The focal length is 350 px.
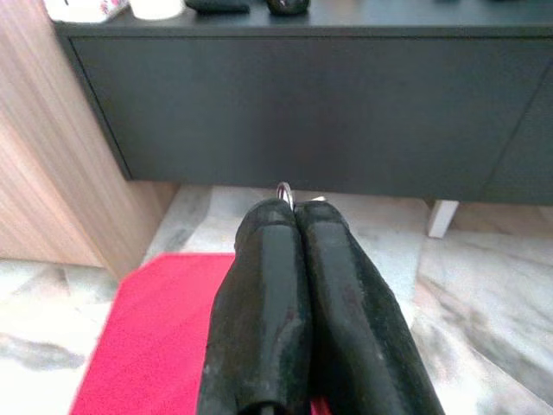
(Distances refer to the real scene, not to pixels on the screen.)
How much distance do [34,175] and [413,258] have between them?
829 mm

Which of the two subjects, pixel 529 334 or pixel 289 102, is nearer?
pixel 289 102

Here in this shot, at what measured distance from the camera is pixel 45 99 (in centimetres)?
57.9

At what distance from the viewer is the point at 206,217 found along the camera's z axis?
1.01 m

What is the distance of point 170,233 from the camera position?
97.5cm

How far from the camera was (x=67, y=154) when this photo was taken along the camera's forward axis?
0.63 meters

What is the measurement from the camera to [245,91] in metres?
0.60

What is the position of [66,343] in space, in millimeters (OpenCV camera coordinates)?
(-466, 305, 763)

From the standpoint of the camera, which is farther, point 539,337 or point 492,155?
point 539,337

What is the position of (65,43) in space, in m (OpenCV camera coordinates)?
(-0.359, -0.274, 0.583)

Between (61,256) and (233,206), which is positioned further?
(233,206)

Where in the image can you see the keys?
[284, 192]

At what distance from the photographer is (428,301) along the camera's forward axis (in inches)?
31.09

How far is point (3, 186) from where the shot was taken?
61.9cm

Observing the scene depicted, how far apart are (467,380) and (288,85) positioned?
65.2 centimetres

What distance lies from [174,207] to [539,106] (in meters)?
0.90

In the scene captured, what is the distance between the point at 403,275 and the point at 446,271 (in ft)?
0.34

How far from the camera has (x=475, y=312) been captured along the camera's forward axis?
0.77m
